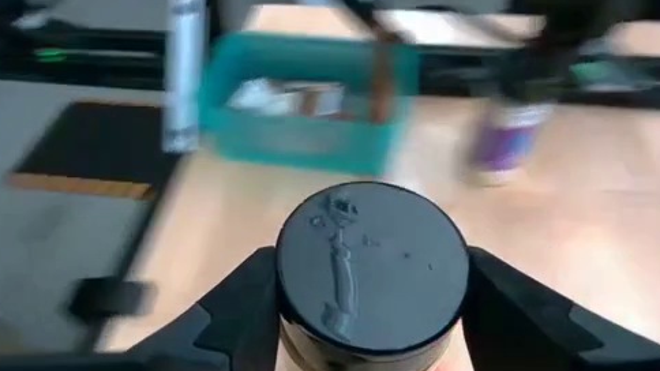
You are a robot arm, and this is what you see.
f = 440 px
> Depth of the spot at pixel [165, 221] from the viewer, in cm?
The distance between the lens and the spot at pixel [165, 221] is 37.0 centimeters.
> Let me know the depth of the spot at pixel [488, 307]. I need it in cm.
The image puts the spot at pixel [488, 307] at a depth of 8.4 centimeters.
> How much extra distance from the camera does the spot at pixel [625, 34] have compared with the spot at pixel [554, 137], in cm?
In this image, the spot at pixel [625, 34] is behind the spot at pixel [554, 137] by roughly 12.4 centimeters.
